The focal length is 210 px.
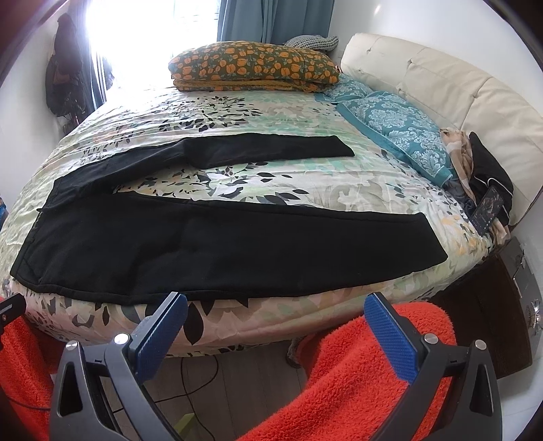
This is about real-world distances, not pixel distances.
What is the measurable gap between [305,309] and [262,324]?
6.3 centimetres

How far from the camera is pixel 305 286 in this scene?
0.278 m

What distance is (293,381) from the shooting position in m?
0.552

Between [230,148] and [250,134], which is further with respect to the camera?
[250,134]

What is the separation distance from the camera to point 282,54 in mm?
826

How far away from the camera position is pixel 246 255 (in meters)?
0.293

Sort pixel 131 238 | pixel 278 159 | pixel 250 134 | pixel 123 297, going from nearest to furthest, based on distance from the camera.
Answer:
pixel 123 297
pixel 131 238
pixel 278 159
pixel 250 134

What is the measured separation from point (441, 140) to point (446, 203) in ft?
0.836

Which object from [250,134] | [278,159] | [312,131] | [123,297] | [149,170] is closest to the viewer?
[123,297]

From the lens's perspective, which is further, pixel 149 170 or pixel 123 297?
pixel 149 170

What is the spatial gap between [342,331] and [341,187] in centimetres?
31.5

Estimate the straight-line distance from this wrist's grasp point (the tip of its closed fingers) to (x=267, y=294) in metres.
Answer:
0.141

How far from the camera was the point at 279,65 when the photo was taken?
0.854m

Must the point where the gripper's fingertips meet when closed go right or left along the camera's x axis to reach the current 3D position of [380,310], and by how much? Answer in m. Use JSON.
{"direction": "right", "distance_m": 0.056}

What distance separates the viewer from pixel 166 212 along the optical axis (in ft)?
1.068

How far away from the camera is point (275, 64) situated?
33.36 inches

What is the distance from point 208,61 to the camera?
762 millimetres

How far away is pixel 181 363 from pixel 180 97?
3.943 ft

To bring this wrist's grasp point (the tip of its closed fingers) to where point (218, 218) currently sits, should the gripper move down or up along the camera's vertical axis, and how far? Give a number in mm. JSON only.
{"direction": "up", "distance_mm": 61}

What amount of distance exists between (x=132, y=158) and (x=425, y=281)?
73.9 centimetres

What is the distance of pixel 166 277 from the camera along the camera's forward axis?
0.840 feet

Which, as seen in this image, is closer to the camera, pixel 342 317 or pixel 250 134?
pixel 342 317

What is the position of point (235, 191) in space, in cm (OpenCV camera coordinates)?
(-7.6, -8.1, 39.3)

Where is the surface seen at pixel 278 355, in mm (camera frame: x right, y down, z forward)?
(11, 403, 607)

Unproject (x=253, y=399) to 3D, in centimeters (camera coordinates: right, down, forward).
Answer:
(-6.7, 52.1, 49.9)

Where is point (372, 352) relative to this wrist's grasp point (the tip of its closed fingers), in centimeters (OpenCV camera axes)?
(8.7, 7.2, 2.2)

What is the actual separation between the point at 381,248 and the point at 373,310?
0.263m
